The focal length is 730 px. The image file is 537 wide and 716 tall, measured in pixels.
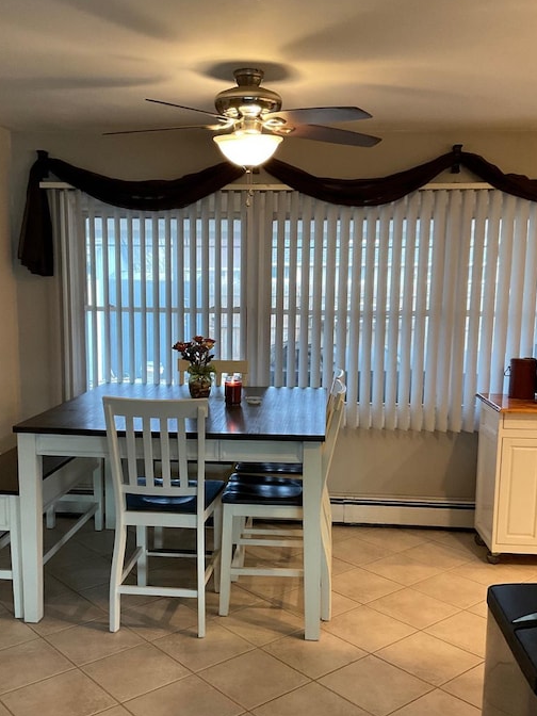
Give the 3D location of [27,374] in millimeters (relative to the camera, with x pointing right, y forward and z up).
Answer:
(-1545, 4646, -106)

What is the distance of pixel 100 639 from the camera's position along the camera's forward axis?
3061 mm

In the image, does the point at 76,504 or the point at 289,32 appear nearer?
the point at 289,32

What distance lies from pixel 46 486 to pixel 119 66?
1884mm

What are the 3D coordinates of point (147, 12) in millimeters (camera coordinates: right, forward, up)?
(-391, 2406, 1115)

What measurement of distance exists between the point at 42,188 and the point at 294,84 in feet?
6.08

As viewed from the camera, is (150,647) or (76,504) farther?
(76,504)

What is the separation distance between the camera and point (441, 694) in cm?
272

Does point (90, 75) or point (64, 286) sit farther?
point (64, 286)

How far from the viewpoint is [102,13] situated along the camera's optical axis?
2.41m

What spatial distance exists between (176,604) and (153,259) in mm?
2089

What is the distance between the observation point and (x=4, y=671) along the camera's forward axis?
110 inches

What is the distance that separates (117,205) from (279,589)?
7.88 feet

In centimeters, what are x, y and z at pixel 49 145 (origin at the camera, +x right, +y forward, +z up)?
(-134, 449, 129)

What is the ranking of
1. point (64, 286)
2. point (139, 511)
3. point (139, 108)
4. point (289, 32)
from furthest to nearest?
1. point (64, 286)
2. point (139, 108)
3. point (139, 511)
4. point (289, 32)

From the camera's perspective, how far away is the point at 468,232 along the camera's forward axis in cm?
437

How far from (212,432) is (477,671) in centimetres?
143

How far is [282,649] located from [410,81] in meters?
2.51

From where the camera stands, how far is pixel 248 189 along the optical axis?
14.4 feet

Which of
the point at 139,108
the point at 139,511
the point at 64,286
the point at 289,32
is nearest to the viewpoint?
the point at 289,32

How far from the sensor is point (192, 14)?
2417 millimetres

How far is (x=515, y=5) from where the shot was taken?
7.65 feet

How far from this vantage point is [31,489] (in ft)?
10.3
